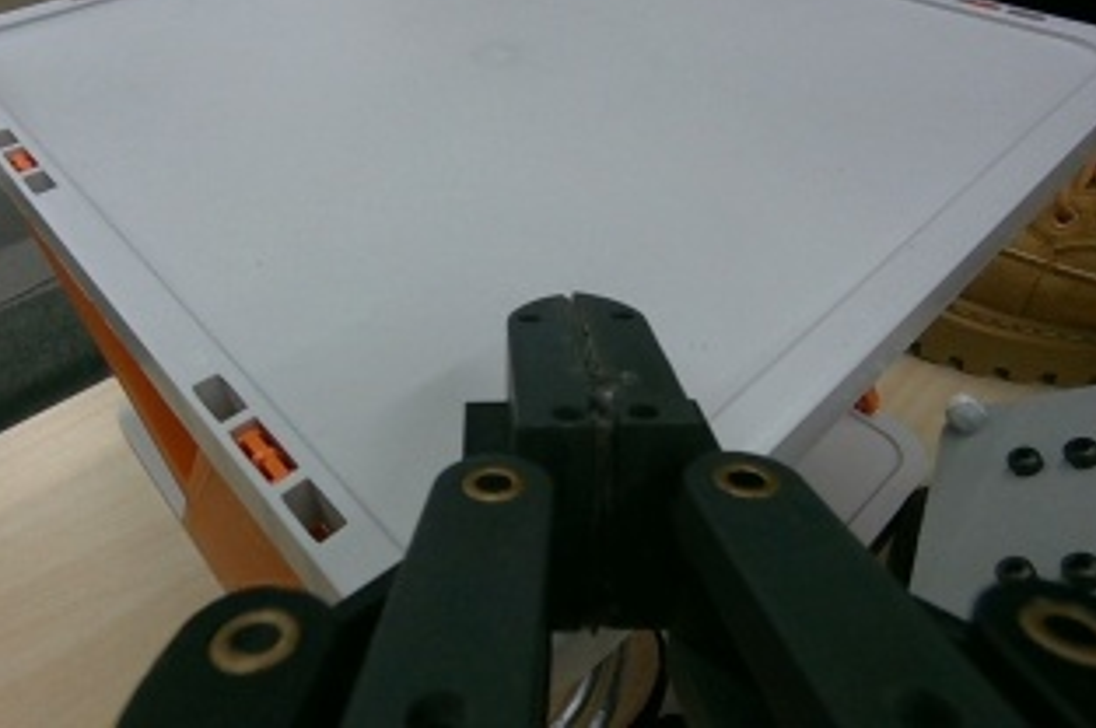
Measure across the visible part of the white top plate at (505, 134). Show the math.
Actual size ≈ 20.2 cm
Edge pixels: (82, 285), (1076, 166)
Size in the image = √((1076 − 82)² + (285 − 166)²) = 1001 px
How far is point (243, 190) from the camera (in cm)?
15.9
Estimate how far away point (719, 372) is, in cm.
11.2
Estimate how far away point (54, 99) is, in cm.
19.2
